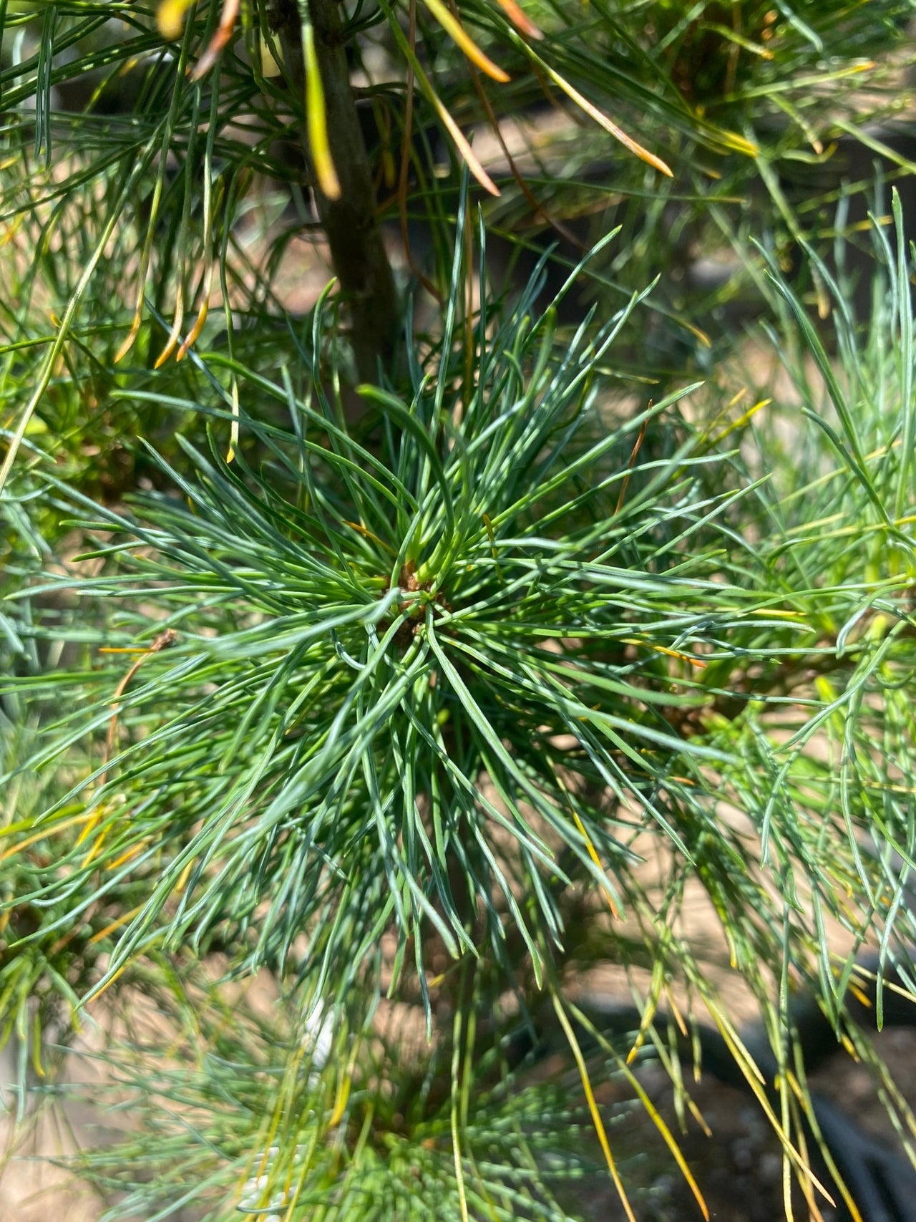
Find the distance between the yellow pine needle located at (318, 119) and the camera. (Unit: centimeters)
26.0 centimeters.

